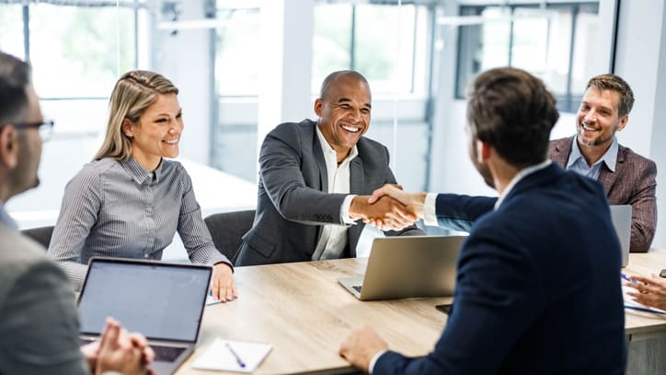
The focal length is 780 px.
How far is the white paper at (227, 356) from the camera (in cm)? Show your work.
Opposite edges: (191, 365), (272, 346)
Physical size across the line of sight ≈ 20.6 cm
Size in the image = √((272 - 191)² + (365 - 346)²) = 83 px
Depth = focal length × physical size / size in the image = 780 × 20.6 / 83 = 193.6 cm
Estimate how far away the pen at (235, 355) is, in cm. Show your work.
Opposite edges: (225, 342), (244, 368)
Physical size across the line of sight ≈ 7.9 cm
Size in the image = √((244 - 225)² + (368 - 342)²) = 32 px
Depth = focal length × physical size / size in the image = 780 × 7.9 / 32 = 192.6 cm
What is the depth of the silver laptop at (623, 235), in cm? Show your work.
Opposite edges: (622, 204), (622, 267)
Physical size across the line of sight ≈ 23.2 cm
Size in the image = 267 - 204 = 63 px
Depth = focal length × physical size / size in the image = 780 × 23.2 / 63 = 287.2 cm
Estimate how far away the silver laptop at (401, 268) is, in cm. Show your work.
Opposite edges: (339, 279), (455, 275)
Physical size across the line of sight ≈ 36.2 cm
Size in the image = √((455 - 339)² + (279 - 275)²) = 116 px
Depth = focal length × physical size / size in the image = 780 × 36.2 / 116 = 243.4 cm
